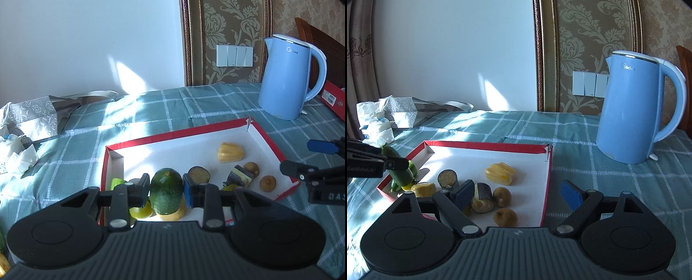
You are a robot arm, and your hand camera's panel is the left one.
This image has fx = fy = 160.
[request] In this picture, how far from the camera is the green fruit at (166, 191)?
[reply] about 13.1 cm
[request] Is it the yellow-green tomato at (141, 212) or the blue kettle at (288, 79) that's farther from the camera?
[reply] the blue kettle
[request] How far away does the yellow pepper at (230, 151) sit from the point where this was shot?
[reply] about 28.1 cm
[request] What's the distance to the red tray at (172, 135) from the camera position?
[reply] about 32.1 cm
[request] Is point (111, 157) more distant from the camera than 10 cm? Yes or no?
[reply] yes
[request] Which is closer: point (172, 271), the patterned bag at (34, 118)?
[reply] point (172, 271)
